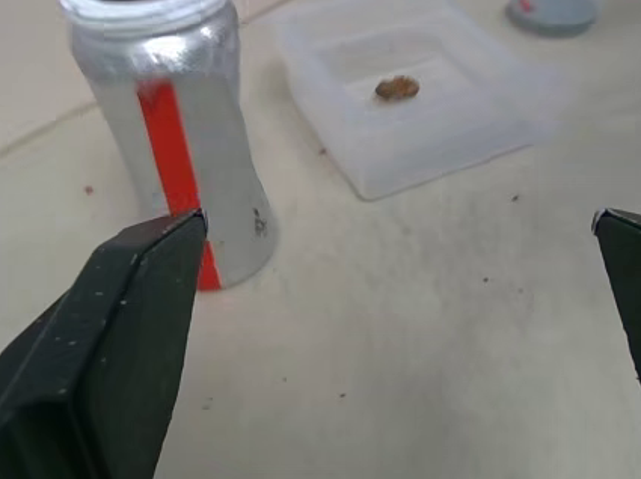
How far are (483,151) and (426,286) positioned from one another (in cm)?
7.6

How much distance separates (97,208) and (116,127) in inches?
2.89

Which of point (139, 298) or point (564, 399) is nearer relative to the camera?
point (139, 298)

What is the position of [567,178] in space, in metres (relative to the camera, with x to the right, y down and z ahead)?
(0.101, -0.025, 0.237)

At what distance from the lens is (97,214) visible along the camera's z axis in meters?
0.237

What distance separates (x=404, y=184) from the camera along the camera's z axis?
239 mm

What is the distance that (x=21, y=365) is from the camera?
0.210 feet

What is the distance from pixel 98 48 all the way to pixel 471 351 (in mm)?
141

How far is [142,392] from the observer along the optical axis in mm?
74

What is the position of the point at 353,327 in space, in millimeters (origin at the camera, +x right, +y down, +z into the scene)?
(11, 29, 197)

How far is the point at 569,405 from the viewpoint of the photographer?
0.174 m

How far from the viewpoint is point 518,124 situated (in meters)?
0.258

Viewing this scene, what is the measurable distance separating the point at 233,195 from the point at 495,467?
0.114 m

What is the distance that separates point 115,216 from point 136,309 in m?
0.174

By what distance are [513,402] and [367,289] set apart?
0.060 metres

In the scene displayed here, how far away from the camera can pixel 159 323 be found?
8.0 cm

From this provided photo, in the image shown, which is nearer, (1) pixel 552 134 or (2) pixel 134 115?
(2) pixel 134 115

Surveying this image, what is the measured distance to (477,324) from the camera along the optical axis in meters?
0.195

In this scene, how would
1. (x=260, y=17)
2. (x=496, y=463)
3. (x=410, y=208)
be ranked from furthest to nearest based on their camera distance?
(x=260, y=17) > (x=410, y=208) > (x=496, y=463)

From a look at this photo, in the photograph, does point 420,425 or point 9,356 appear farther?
point 420,425

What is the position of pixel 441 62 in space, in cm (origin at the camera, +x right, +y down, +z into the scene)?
(6.2, -9.1, 29.5)

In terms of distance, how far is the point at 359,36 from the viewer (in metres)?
0.294

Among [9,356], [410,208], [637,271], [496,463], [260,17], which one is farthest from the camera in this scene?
[260,17]
